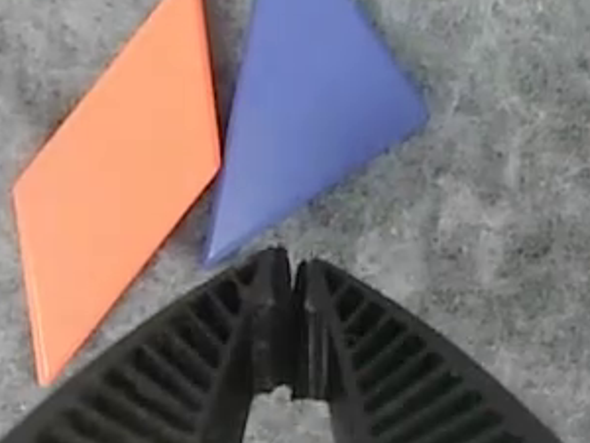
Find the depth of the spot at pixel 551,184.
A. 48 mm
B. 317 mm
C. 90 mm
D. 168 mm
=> D
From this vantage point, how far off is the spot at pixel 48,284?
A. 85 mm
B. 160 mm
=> B
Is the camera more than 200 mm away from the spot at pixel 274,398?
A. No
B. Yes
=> A
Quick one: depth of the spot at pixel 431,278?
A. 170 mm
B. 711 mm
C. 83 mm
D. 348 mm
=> A
